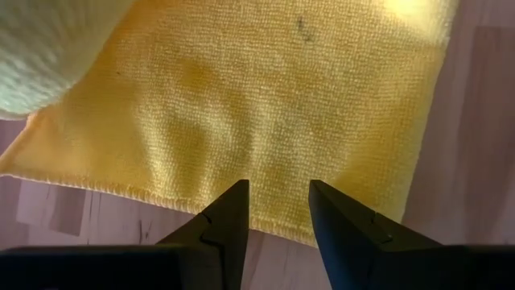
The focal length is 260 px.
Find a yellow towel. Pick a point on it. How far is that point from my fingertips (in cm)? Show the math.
Where the fingertips would meet: at (283, 193), depth ≈ 11.0 cm
Yellow towel: at (269, 92), depth ≈ 12.2 cm
Ahead = object depth − fingertip depth = 12.2 − 11.0 = 1.2 cm
Right of the fingertips ≈ -0.6 cm
Down from the fingertips ≈ -4.5 cm
Distance = √(ahead² + right² + down²) = √(1.2² + (-0.6)² + (-4.5)²) = 4.7 cm
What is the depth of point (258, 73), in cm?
12.3
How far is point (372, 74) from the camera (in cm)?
11.6
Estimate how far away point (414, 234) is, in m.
0.062
